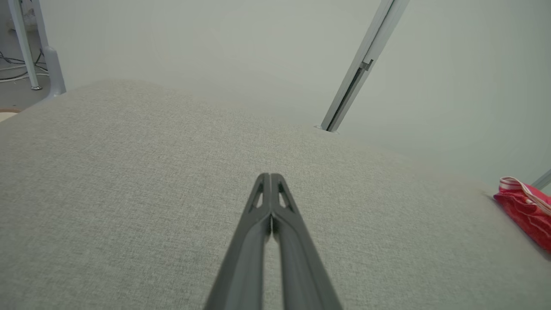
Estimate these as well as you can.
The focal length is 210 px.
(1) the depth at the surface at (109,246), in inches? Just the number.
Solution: 6.2
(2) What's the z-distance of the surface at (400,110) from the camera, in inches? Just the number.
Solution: 29.8
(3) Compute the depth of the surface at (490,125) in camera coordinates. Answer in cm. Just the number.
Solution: 76.6
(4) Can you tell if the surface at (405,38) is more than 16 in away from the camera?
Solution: yes
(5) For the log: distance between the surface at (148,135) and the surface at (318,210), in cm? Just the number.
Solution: 23.3
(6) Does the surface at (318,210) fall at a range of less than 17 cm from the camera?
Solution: no
